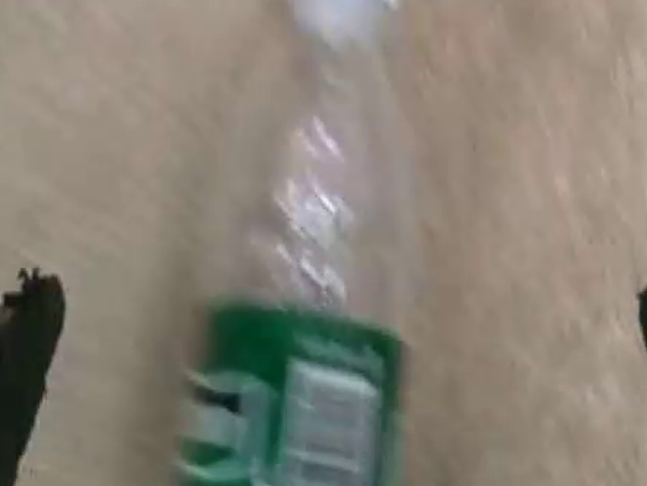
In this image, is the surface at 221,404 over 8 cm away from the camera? Yes.
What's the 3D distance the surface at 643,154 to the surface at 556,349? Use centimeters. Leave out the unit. 5.8
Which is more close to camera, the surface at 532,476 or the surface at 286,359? surface at 286,359
